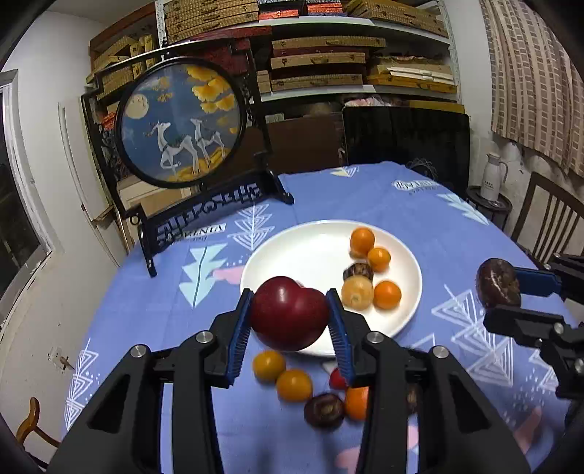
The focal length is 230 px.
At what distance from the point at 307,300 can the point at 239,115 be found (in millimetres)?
503

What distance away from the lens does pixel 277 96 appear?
105.0 centimetres

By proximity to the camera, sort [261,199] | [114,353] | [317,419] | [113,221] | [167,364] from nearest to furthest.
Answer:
[167,364] < [317,419] < [114,353] < [261,199] < [113,221]

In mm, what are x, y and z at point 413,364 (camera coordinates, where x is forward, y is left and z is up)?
(63, -45, -45)

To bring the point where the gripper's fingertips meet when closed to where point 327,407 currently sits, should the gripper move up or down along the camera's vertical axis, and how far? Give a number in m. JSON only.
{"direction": "down", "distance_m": 0.126}

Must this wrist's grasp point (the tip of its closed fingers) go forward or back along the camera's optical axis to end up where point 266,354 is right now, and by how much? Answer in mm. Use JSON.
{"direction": "forward", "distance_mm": 87}

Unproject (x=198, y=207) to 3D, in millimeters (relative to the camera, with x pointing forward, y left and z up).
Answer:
(503, 216, 77)

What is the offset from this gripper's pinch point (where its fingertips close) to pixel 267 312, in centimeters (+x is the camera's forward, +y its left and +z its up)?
(-3.2, 1.0, 0.2)

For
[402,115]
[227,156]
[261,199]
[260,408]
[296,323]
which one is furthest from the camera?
[402,115]

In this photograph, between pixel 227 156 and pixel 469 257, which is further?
pixel 227 156

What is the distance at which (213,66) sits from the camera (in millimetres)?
373

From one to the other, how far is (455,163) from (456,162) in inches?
0.70

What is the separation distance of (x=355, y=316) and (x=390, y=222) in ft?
1.274

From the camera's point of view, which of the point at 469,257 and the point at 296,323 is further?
the point at 469,257

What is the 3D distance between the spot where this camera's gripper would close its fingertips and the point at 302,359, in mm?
151

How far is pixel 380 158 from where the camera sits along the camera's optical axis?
3.822 ft

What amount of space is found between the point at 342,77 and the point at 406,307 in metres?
1.257

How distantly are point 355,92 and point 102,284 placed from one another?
192.8cm

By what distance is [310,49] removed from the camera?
929 mm

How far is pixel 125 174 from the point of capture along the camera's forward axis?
1138 millimetres

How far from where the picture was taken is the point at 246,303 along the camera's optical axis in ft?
0.340

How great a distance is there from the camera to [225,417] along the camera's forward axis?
181mm

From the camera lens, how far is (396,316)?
24.4 centimetres

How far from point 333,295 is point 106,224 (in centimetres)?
160.4

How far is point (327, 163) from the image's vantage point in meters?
1.237

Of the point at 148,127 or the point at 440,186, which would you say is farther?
the point at 440,186

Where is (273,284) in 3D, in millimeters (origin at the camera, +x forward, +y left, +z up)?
(107, 7, -22)
